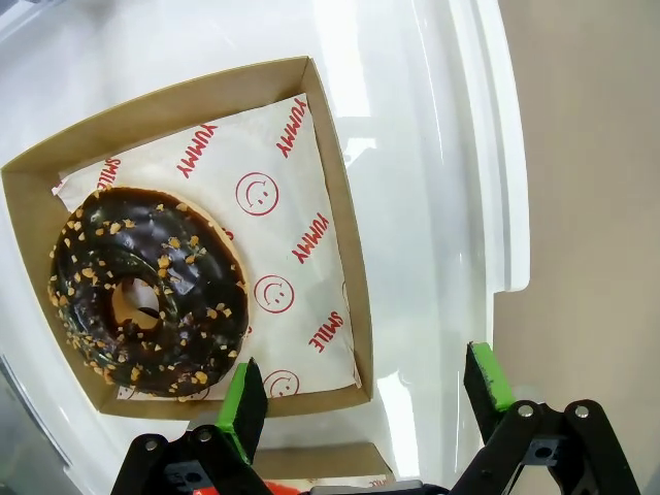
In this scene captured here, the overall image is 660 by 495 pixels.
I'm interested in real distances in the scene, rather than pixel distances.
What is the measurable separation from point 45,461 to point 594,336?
0.386 meters

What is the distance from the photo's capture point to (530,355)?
181 millimetres

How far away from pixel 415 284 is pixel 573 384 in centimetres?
13.9

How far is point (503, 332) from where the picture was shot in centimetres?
17.5

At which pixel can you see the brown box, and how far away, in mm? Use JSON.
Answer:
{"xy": [340, 259], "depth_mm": 153}

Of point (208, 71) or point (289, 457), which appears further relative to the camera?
point (289, 457)

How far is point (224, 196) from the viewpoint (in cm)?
14.6

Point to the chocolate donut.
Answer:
(150, 294)

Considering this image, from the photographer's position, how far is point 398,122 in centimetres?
13.7

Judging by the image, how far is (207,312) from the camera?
0.133m

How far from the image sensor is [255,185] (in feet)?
0.474

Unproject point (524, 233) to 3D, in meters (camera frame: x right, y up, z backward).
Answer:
(0.075, 0.007, -0.131)

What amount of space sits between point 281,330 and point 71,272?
9.5 centimetres

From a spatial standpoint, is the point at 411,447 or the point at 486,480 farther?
the point at 411,447

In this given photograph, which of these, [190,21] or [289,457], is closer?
[190,21]

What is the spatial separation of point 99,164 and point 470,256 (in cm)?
16.6

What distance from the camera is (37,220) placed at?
0.429 feet

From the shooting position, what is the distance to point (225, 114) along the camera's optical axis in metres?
0.136

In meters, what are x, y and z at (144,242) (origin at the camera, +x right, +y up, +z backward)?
(-0.068, 0.004, -0.126)
